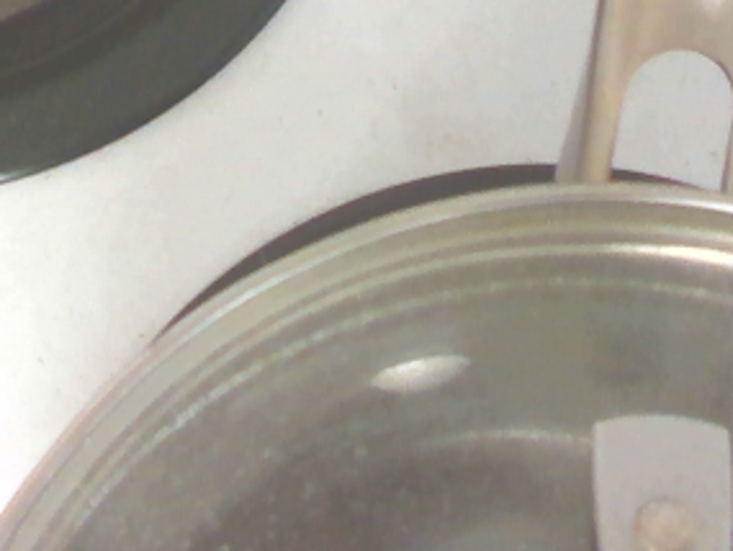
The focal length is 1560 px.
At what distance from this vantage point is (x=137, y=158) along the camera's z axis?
0.298m

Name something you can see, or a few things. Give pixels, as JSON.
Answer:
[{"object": "lid", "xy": [489, 467]}]

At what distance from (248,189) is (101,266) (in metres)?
0.032

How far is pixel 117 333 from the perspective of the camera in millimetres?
290

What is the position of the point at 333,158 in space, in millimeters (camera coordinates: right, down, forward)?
(-6, -23, 300)

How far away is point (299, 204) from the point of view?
297mm

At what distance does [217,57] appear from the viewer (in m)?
0.300

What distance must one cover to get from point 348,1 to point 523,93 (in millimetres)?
39

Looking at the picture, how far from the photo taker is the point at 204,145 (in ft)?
0.981

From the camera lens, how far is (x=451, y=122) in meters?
0.303

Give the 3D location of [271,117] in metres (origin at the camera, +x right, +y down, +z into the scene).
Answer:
(-0.018, -0.031, 0.301)

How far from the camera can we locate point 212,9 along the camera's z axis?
11.89 inches

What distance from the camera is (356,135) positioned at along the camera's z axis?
301 millimetres
